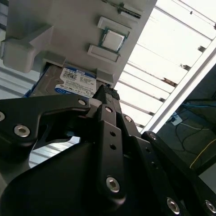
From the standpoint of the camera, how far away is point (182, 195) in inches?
3.80

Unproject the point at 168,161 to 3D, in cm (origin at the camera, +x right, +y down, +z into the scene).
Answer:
(3.6, 3.1, 10.8)

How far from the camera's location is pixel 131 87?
1.218 ft

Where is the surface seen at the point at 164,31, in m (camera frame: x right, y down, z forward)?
(0.097, -0.134, 0.316)

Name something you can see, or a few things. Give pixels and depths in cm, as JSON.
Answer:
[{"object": "disk", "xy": [75, 81], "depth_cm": 27.4}]

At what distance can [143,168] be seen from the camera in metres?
0.085

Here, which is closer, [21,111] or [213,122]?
[21,111]

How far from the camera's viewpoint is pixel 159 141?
4.91 inches

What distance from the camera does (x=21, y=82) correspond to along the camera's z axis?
350 mm

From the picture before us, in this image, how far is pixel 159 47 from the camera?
330 mm

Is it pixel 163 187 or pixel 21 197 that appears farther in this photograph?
pixel 163 187

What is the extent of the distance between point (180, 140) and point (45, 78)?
157.5 cm

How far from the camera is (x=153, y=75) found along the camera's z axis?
0.361m

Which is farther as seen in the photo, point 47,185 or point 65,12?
point 65,12

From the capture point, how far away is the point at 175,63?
13.78 inches

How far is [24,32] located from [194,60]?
1.037 ft

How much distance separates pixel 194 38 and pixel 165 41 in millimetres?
50

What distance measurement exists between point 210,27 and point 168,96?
145mm
